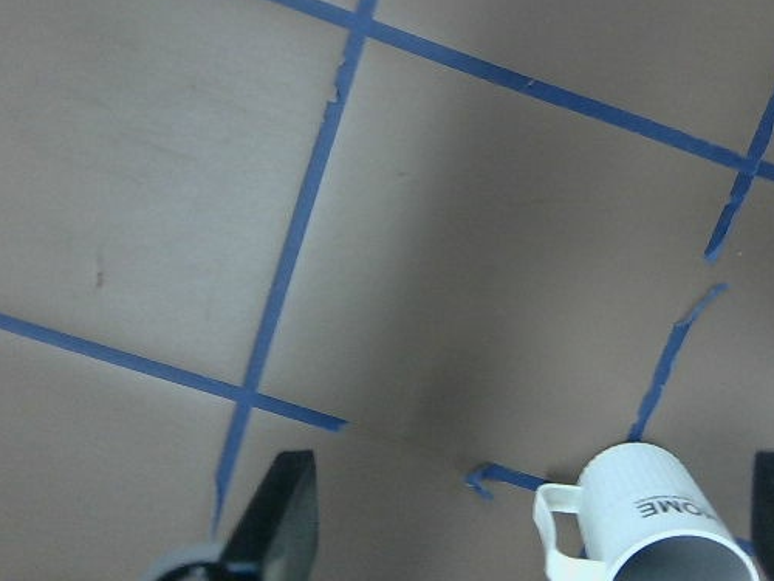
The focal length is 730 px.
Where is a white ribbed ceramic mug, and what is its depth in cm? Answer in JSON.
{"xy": [649, 525], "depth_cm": 37.3}
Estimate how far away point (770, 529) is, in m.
0.127
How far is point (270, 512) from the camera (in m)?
0.115
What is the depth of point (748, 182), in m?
0.432
